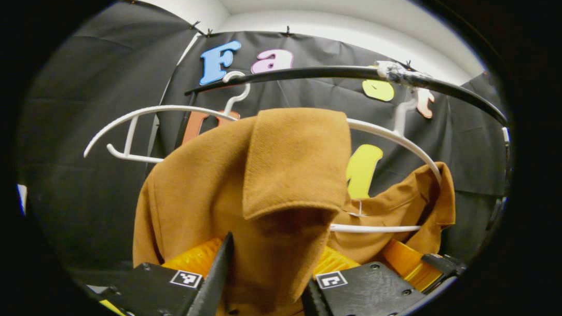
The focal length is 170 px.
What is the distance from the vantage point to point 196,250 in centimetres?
8.5

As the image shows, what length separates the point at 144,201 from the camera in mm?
100

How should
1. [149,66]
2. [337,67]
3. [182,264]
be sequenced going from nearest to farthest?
[182,264], [337,67], [149,66]

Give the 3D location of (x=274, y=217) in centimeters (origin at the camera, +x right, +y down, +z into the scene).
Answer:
(-0.3, 3.5, 8.2)

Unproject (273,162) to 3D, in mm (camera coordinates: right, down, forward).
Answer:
(-4, 2, 82)

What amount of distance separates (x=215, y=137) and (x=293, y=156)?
0.171 ft

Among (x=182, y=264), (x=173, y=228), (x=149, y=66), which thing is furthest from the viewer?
(x=149, y=66)

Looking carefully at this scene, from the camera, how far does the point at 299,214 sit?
0.261 feet

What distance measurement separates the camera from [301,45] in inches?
28.69

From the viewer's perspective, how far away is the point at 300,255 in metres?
0.075

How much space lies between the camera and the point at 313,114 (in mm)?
95

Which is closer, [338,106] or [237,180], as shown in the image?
[237,180]

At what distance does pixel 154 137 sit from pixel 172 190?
0.918m

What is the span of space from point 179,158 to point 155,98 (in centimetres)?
91.7

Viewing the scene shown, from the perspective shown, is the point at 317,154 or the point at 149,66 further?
the point at 149,66

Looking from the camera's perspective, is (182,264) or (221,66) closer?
(182,264)

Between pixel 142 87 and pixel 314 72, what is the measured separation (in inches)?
36.32

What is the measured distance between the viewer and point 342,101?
68.3cm

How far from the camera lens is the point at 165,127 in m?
0.731

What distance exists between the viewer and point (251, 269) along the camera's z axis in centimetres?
8.5

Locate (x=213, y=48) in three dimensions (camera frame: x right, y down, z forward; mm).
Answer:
(-397, -777, 759)

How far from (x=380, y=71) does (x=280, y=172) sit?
13.9 cm

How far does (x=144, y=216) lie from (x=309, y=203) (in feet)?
0.440
